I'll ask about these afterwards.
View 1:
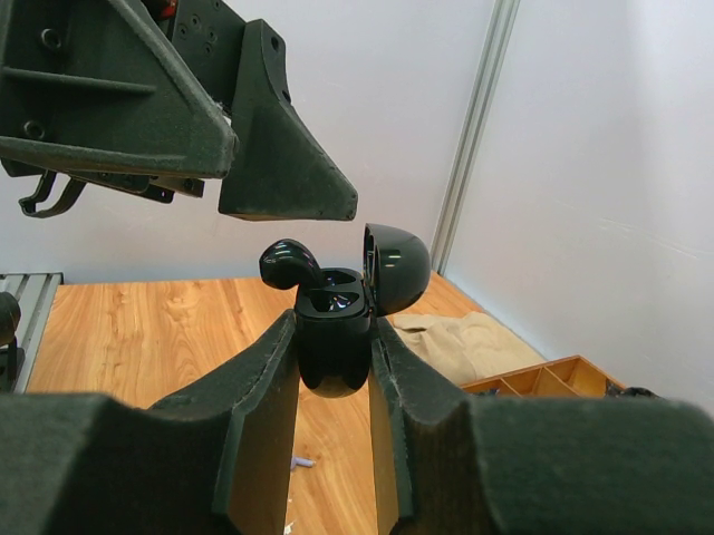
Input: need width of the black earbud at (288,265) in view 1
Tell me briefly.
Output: Around 17 millimetres across.
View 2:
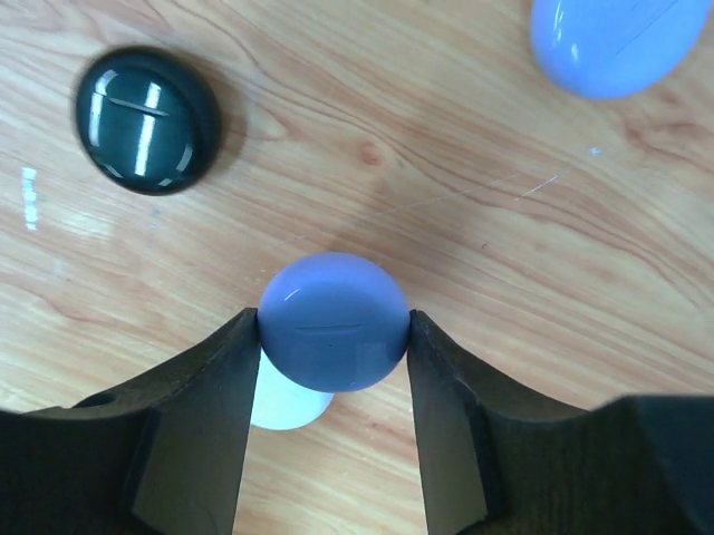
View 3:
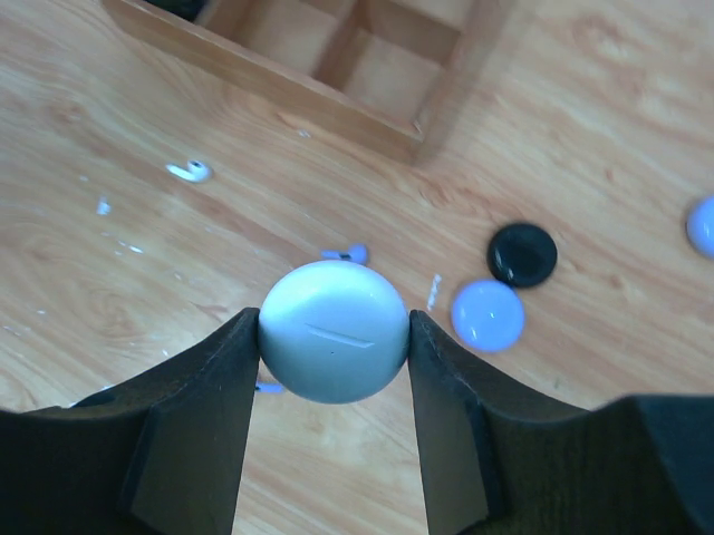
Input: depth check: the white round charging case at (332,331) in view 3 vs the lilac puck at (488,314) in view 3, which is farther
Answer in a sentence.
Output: The more distant is the lilac puck.
